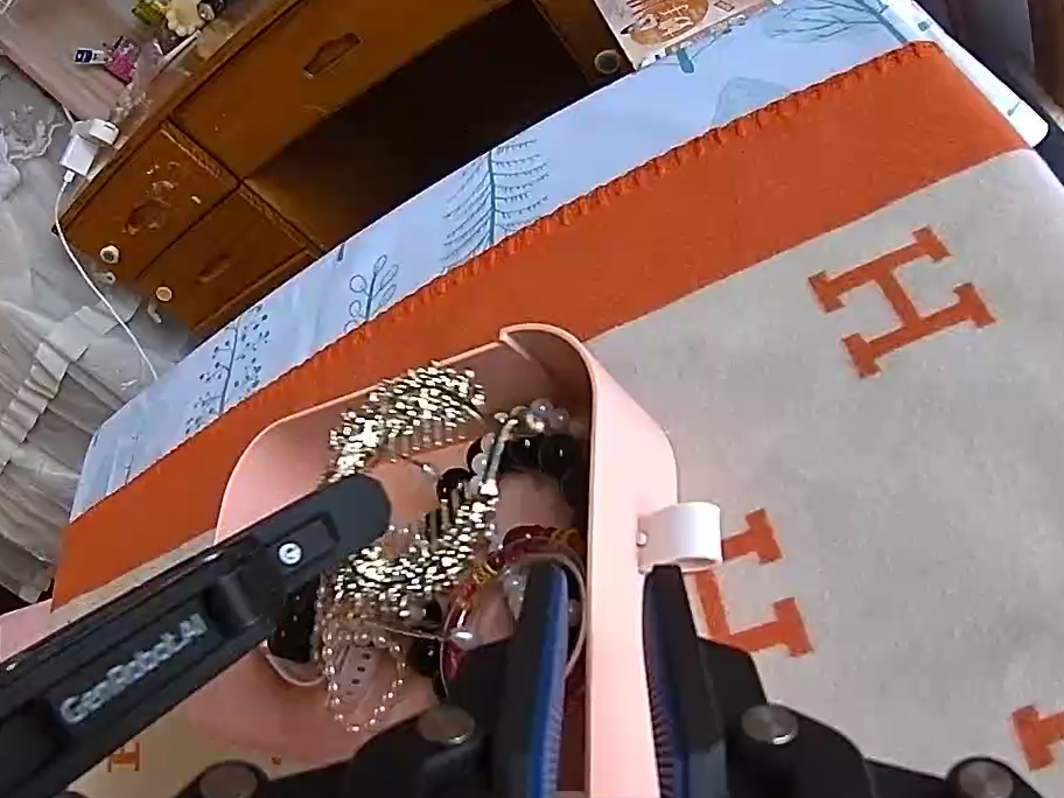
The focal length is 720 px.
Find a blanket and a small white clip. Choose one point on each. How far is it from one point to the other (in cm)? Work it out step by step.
Blanket: pixel (1007, 413), depth ≈ 17.3 cm
Small white clip: pixel (680, 529), depth ≈ 17.4 cm
Difference in the image plane ≈ 9.6 cm
Depth difference = 17.4 - 17.3 = 0.1 cm
Total distance = √(difference in the image plane² + depth difference²) = √(9.6² + 0.1²) = 9.6 cm
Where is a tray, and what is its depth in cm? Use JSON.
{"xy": [631, 461], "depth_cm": 18.9}
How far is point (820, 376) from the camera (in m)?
0.209
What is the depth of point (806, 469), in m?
0.197
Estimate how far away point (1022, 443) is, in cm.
16.7
